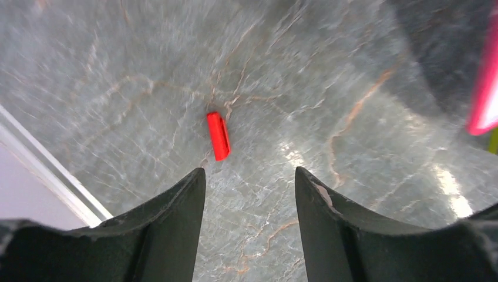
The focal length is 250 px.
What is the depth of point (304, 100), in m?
0.212
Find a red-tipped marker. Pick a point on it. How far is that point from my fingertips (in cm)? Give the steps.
Where the fingertips would meet: at (249, 173), depth ≈ 14.9 cm
Red-tipped marker: at (216, 124), depth ≈ 21.6 cm
Ahead = object depth - fingertip depth = 21.6 - 14.9 = 6.7 cm
Right of the fingertips ≈ -2.8 cm
Down from the fingertips ≈ -3.3 cm
Distance = √(ahead² + right² + down²) = √(6.7² + (-2.8)² + (-3.3)²) = 8.0 cm
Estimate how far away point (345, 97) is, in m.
0.210
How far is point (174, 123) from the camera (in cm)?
22.4
